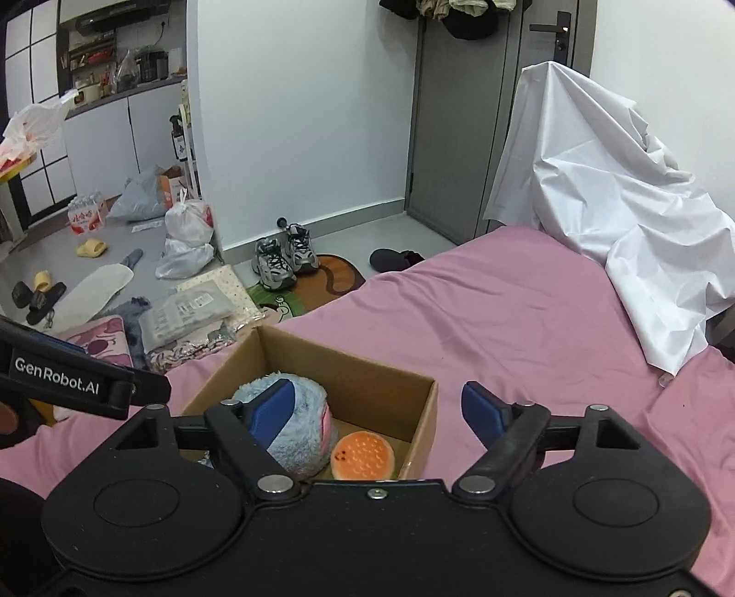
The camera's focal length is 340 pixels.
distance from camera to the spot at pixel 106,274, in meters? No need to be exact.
1.16 meters
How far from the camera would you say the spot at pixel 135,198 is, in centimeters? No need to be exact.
150 centimeters
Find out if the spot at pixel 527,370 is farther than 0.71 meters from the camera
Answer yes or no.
No
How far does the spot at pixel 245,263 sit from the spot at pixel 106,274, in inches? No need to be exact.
27 inches
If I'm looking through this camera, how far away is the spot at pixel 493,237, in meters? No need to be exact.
0.56 meters
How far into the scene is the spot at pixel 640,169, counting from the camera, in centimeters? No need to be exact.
56 centimeters
